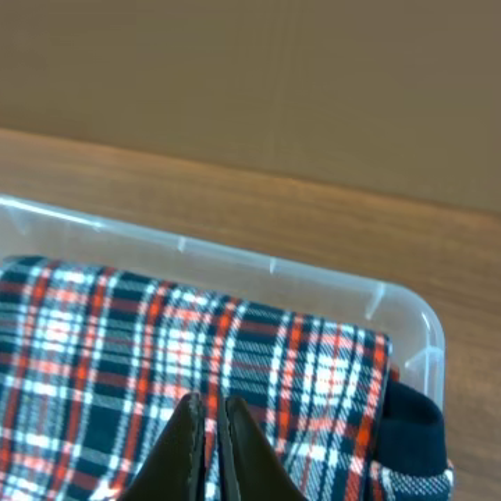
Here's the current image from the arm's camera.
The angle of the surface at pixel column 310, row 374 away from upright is 76 deg.
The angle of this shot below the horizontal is 57 deg.
